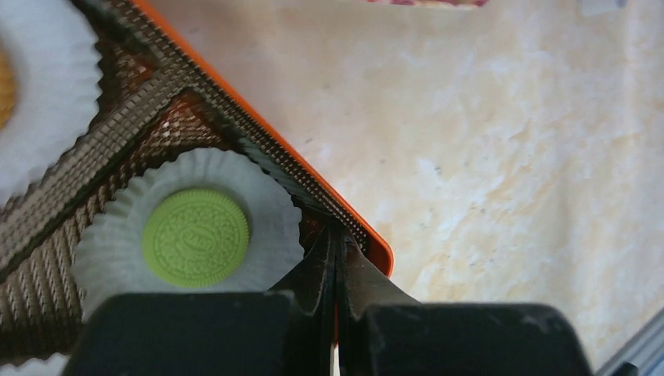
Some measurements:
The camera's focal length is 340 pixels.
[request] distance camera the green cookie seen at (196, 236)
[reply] 0.136 m
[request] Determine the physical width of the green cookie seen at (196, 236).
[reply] 0.040 m
